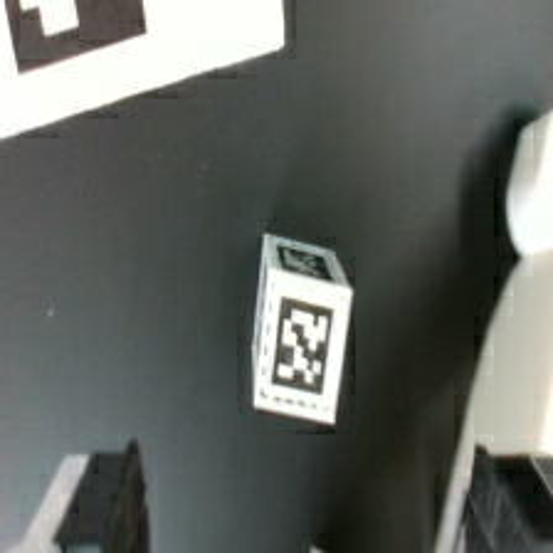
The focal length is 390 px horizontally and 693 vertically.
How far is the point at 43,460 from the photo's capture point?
17.1cm

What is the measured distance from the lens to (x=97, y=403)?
0.17m

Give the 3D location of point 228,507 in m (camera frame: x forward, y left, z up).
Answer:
(0.184, 0.025, -0.062)

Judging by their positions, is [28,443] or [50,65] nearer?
[50,65]

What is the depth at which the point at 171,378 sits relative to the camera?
0.17 m

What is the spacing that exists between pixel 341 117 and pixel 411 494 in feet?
0.36

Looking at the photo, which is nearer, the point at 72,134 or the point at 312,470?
the point at 72,134

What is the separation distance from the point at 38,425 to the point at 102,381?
0.099 ft

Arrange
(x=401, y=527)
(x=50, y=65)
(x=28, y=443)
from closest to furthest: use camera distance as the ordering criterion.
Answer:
(x=50, y=65), (x=28, y=443), (x=401, y=527)

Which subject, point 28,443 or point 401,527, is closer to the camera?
point 28,443

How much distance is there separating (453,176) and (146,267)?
13.0 cm

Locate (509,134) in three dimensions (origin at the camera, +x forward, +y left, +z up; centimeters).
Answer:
(16.5, -9.7, 3.3)

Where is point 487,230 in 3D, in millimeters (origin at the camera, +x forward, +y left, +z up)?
(172, -91, 10)

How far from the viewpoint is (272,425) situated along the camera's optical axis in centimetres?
17.9

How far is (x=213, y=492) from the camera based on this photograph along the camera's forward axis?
0.18 meters

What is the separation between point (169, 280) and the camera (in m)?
0.16

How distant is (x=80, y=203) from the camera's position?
15.4 centimetres

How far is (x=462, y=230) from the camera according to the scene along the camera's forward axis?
0.17 meters

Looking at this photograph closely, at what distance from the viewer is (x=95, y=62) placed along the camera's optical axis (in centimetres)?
14.5

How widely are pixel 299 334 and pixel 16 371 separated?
4.73 inches

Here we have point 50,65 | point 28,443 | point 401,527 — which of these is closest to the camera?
point 50,65

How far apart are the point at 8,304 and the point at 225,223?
89 mm

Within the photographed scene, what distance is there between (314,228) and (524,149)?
84mm
